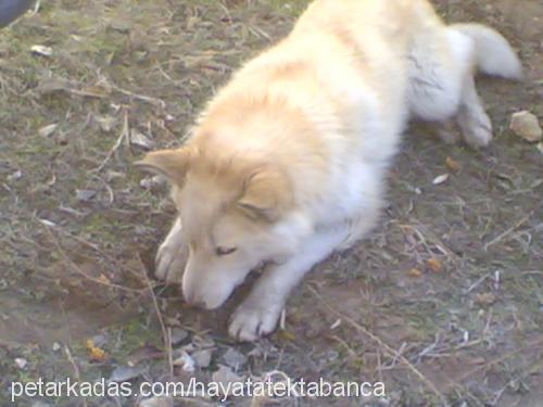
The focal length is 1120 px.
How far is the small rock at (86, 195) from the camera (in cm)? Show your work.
Opposite edges: (75, 193), (95, 194)
True size ≈ 7.0 cm
Size in the image = √((95 - 75)² + (194 - 193)²) = 20 px
Distance from the camera = focal length × true size / size in the image = 1120 × 7.0 / 20 = 392.0 cm
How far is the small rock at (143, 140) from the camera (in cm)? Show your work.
Opposite edges: (130, 133), (153, 147)
True size ≈ 10.0 cm
Size in the image = √((153 - 130)² + (147 - 133)²) = 27 px
Distance from the camera = focal length × true size / size in the image = 1120 × 10.0 / 27 = 414.8 cm
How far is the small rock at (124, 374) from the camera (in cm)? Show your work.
Opposite edges: (110, 374), (142, 373)
True size ≈ 9.1 cm
Size in the image = √((142 - 110)² + (374 - 373)²) = 32 px
Distance from the camera = focal length × true size / size in the image = 1120 × 9.1 / 32 = 318.5 cm
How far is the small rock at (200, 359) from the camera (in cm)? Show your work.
Opposite edges: (191, 355), (212, 355)
True size ≈ 6.2 cm
Size in the image = 212 - 191 = 21 px
Distance from the camera = focal length × true size / size in the image = 1120 × 6.2 / 21 = 330.7 cm
